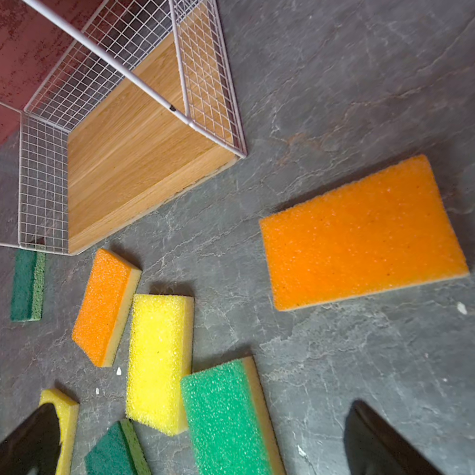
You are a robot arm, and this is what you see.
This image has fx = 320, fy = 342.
With respect to the orange-topped sponge near column 369, row 239, the fingertips show up on the left side of the frame.
Left/right direction to push the yellow sponge near column 163, row 314 to the orange-topped sponge near column 369, row 239: right.
toward the orange-topped sponge near column 369, row 239, the camera-relative depth direction for the yellow sponge near column 163, row 314: closer
